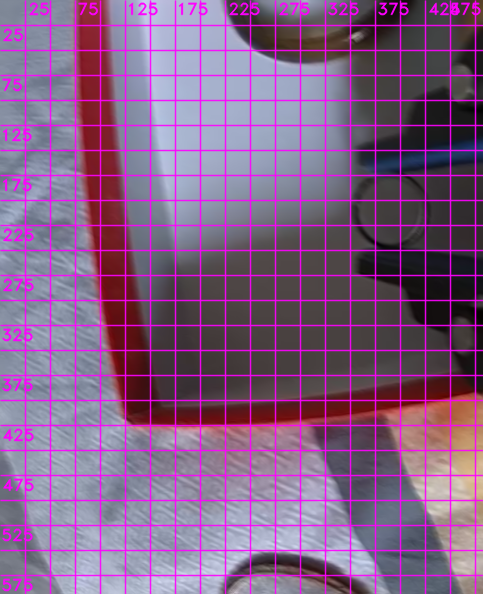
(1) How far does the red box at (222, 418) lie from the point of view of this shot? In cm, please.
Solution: The distance between the lens and the red box at (222, 418) is 12.4 centimeters.
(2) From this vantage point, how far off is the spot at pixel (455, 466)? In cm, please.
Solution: From the lens, the spot at pixel (455, 466) is about 12.0 centimeters away.
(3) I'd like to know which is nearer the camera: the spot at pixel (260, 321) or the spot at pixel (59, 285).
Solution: Of the spot at pixel (260, 321) and the spot at pixel (59, 285), nearest the camera position is the spot at pixel (260, 321).
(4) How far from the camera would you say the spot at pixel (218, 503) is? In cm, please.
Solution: The distance between the lens and the spot at pixel (218, 503) is 16.2 centimeters.
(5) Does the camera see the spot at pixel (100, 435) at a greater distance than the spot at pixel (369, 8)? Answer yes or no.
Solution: Yes.
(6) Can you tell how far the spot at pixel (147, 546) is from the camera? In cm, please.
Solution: By my estimate, the spot at pixel (147, 546) is 18.1 centimeters from the camera.
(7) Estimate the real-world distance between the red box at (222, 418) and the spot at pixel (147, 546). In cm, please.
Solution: A string stretched from the red box at (222, 418) to the spot at pixel (147, 546) would measure 10.1 centimeters.
